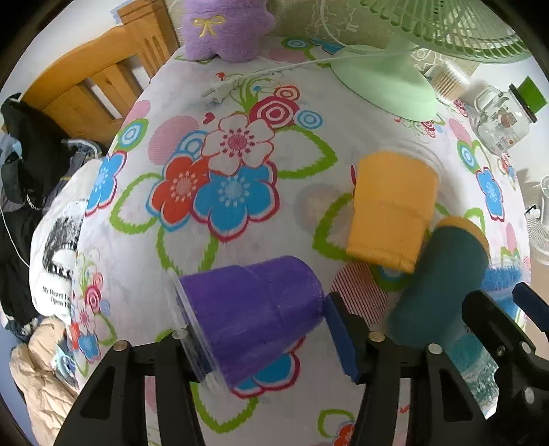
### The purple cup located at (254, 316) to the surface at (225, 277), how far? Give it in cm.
2.3 centimeters

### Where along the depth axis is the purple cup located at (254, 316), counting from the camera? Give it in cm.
8.5 centimeters

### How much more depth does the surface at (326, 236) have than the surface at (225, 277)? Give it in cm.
7.2 centimeters

